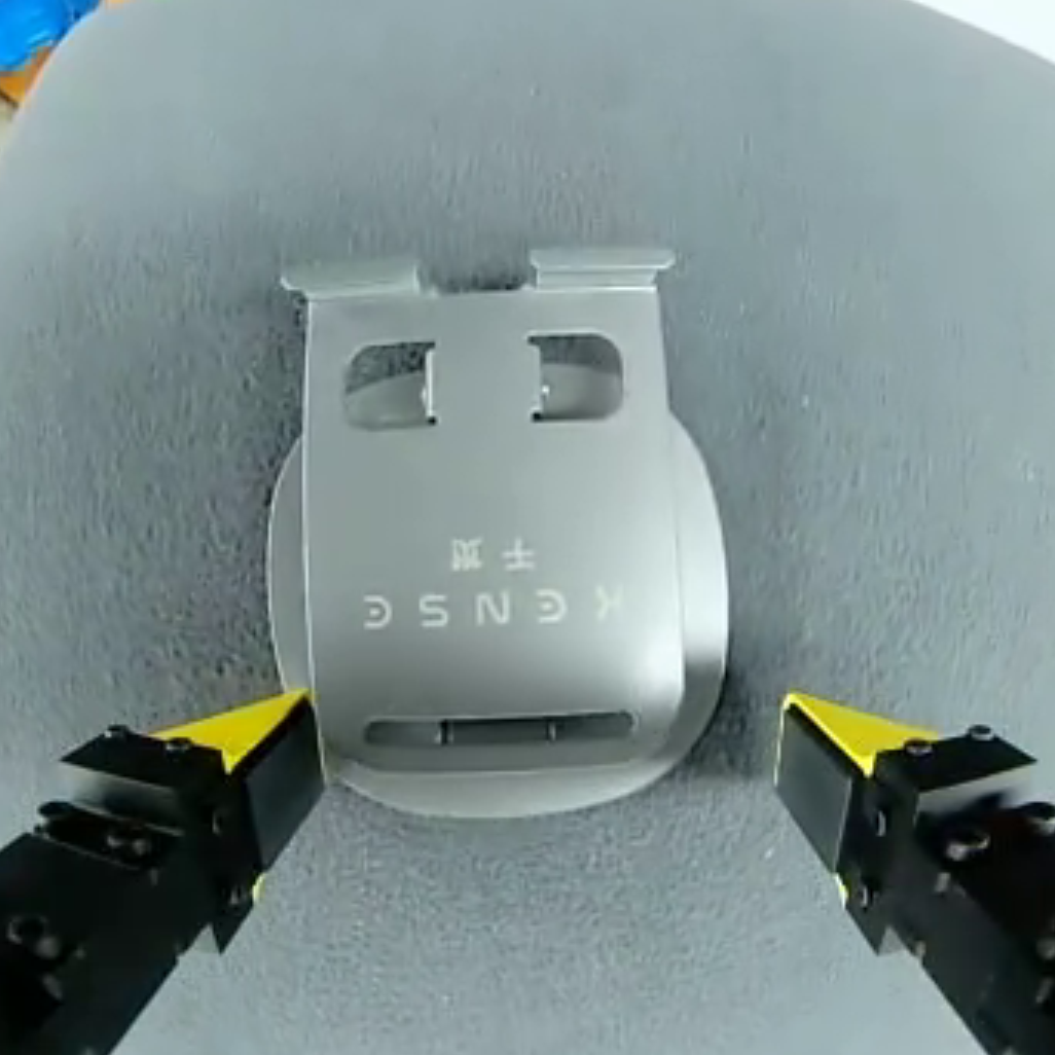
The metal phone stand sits 10 cm from the camera.
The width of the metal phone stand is 8 cm.
